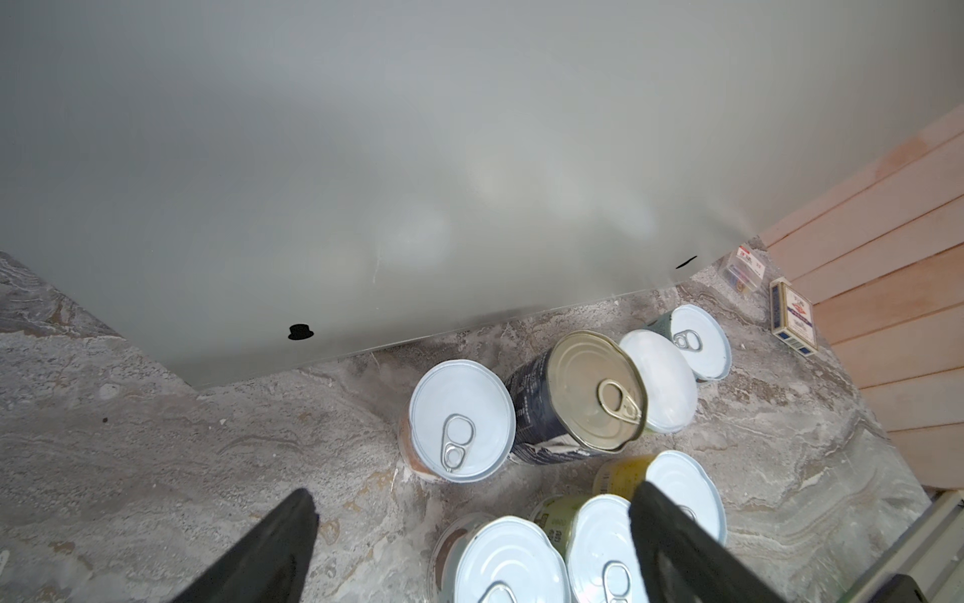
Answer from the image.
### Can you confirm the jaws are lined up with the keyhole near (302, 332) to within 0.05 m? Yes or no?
No

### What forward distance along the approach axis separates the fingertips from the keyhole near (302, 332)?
Still 0.123 m.

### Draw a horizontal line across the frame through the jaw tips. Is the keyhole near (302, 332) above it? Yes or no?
Yes.

